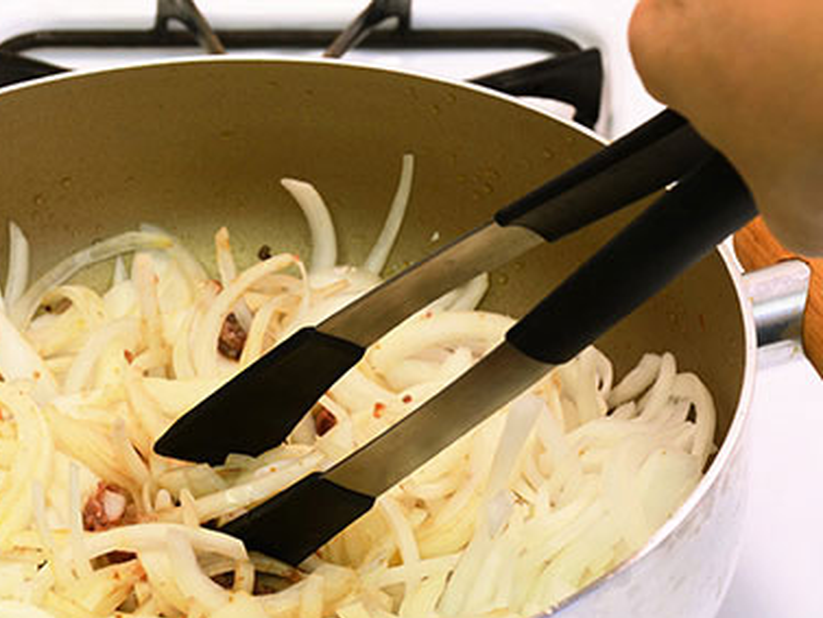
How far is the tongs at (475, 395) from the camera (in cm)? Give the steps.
Edge pixels: (222, 528), (720, 154)
Actual size ≈ 15.8 cm
Size in pixels = sqrt((720 - 222)^2 + (528 - 154)^2) = 623 px
Focal length ≈ 3300 px
Distance from the camera = focal length * actual size / size in pixels = 3300 * 15.8 / 623 = 83.7 cm
